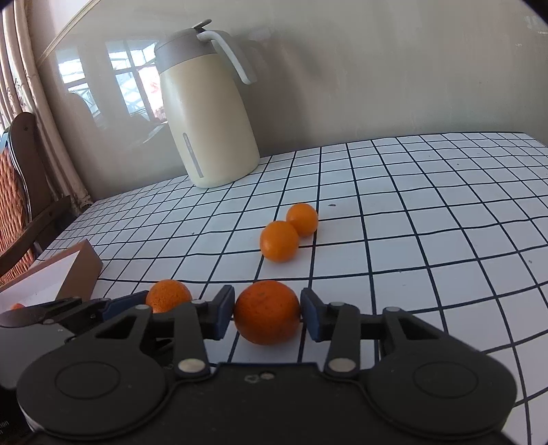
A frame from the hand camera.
At which pixel can you see a tall cream thermos jug, and how far away, in mm? -> (206, 112), 352 millimetres
